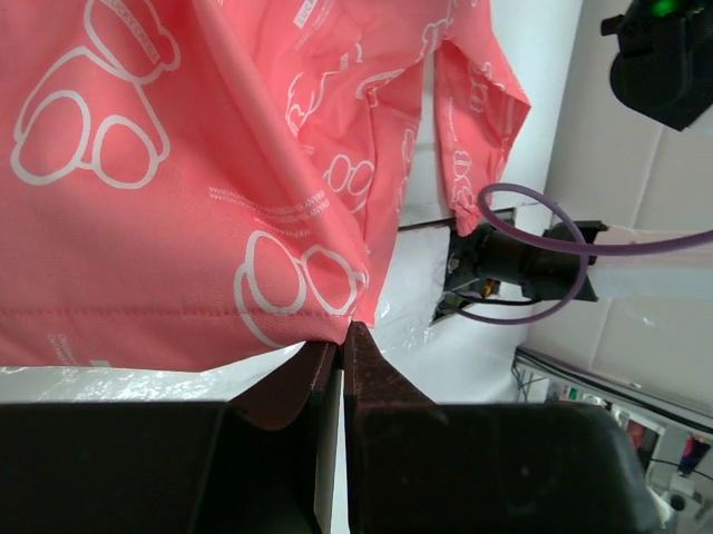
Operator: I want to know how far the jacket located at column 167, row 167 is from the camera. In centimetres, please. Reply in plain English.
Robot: I'd estimate 12.4 cm.
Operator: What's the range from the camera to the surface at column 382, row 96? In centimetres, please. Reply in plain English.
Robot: About 32.5 cm from the camera.
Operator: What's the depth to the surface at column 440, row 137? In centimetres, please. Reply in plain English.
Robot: I'd estimate 42.2 cm.
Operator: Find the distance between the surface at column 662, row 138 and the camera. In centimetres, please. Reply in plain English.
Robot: 66.2 cm or so.
